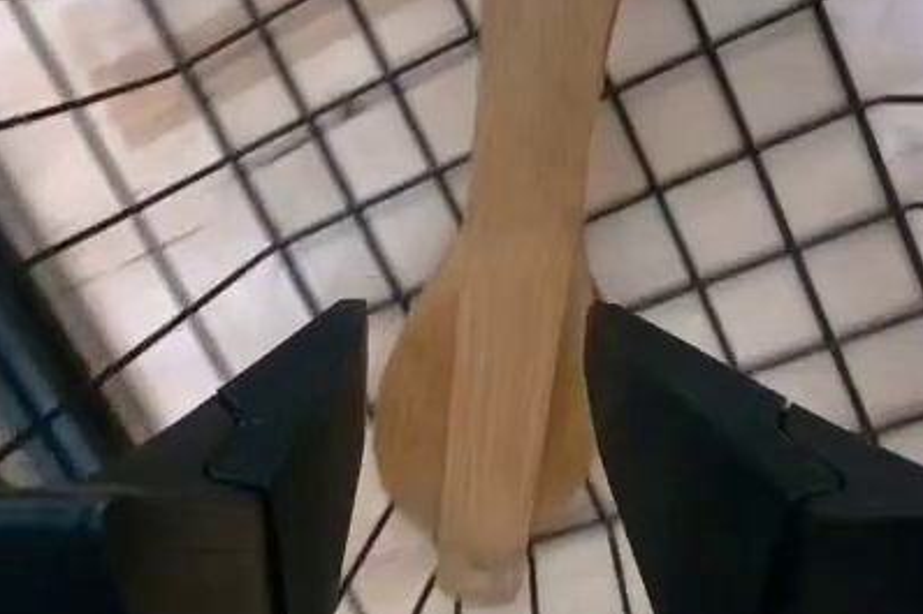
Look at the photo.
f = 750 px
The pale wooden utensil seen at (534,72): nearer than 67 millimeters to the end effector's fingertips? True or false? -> true
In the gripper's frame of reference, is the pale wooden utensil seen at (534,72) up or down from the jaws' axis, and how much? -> up: 35 millimeters
